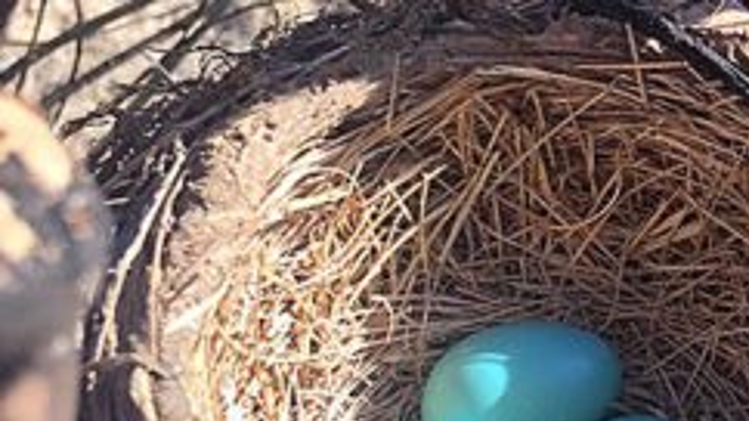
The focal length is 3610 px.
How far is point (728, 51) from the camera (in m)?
0.516
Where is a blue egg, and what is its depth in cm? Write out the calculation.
Pixel: (521, 391)
Edge pixels: (425, 413), (617, 373)
Size in pixels = √((617 − 425)² + (413 − 373)²) = 196 px
Physical size ≈ 2.9 cm
Distance from the camera = focal length × physical size / size in pixels = 3610 × 2.9 / 196 = 53.4 cm
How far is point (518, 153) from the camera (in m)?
0.547
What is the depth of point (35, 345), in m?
0.366
